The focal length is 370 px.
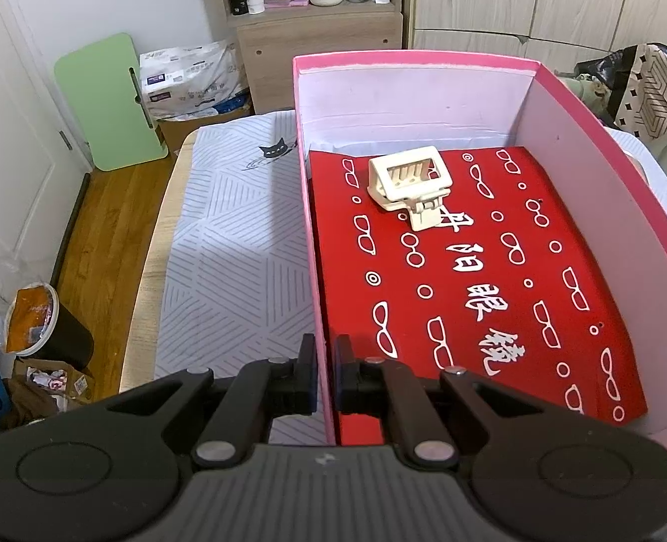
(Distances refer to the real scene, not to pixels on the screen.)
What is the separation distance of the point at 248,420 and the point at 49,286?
1078 millimetres

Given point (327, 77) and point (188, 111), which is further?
point (188, 111)

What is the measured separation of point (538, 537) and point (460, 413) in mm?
39

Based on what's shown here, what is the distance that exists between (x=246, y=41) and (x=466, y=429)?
1.077 metres

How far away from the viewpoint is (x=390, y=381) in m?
0.089

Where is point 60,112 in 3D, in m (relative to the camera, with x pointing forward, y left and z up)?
(1.180, 1.165, 0.668)

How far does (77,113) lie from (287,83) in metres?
0.962

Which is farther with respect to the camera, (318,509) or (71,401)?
(71,401)

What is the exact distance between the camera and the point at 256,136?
1.184 ft

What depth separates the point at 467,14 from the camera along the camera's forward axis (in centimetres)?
82.7

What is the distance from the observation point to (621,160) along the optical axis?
0.174 metres

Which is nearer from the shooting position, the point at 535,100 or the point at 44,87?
the point at 535,100

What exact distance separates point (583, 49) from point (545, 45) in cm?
18.7

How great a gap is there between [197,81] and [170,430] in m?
1.238

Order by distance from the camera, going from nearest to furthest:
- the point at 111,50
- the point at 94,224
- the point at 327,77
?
the point at 327,77
the point at 111,50
the point at 94,224

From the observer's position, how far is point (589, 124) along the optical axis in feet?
0.649

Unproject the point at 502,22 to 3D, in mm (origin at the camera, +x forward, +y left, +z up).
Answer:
(846, -507, 729)

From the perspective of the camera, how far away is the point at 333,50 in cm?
93.2

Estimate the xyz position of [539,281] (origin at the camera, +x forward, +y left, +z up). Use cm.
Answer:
(21.4, -13.1, -0.7)

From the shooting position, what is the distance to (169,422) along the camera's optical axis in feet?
0.214

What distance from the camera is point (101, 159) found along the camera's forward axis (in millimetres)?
1396

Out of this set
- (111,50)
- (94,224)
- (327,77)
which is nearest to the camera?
(327,77)

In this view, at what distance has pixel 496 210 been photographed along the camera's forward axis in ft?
0.818
